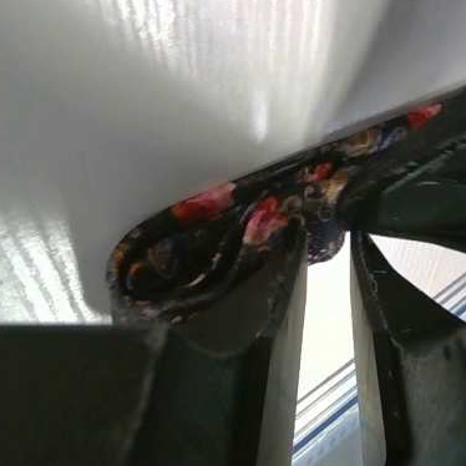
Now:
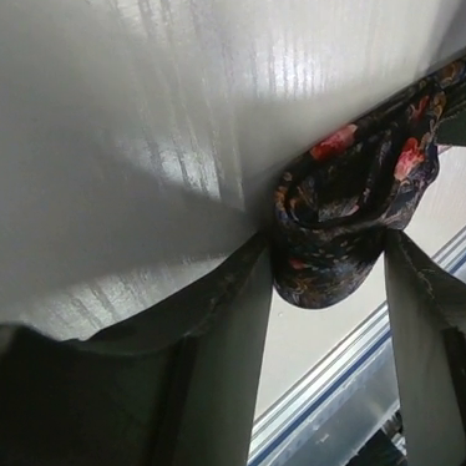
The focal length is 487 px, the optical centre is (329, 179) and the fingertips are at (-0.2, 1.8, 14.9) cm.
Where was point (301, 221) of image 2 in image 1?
[134, 290]
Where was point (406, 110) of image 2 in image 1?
[297, 172]
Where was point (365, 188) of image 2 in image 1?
[216, 253]
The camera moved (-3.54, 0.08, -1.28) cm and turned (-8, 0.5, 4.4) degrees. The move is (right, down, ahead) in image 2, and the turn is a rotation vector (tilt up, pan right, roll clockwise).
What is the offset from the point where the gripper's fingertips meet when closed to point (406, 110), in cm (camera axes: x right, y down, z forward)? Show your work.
In image 1: (297, 172)
Lens distortion: small
Corrected for the turn = (297, 172) rotated by (8, -0.5, -4.4) degrees = (289, 106)
Parallax in x = 289 - 406 = -117 px
Pixels from centre = 289 - 329 = -40 px
Depth = (focal length * move right - pixels from centre * move ahead) / parallax = (487 * (-3.54) - (-40) * (-1.28)) / (-117) = (-1723.98 - 51.2) / (-117) = -1775.18 / (-117) = 15.2 cm
Right of the camera = (x - centre x) * depth / focal length = (406 - 329) * 15.2 / 487 = 2.4 cm
Down from the camera = (y - centre y) * depth / focal length = (110 - 179) * 15.2 / 487 = -2.2 cm
From the fingertips = (right, down, depth) - fingertips = (2.4, -2.2, 15.2) - (-0.2, 1.8, 14.9) = (2.6, -4.0, 0.3) cm
Would closing now pinch that exact spot? no
